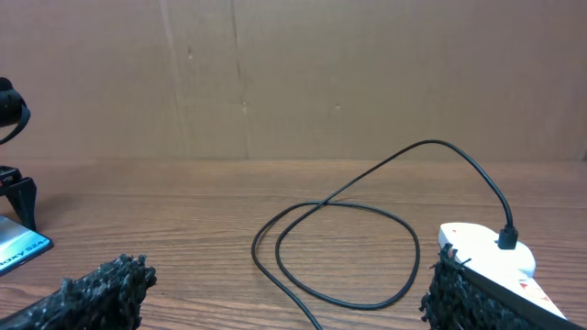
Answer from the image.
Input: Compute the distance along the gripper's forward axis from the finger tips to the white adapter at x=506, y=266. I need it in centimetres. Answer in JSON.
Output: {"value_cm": 13.7}
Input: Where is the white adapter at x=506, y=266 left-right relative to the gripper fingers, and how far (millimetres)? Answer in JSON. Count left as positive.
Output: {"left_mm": -197}
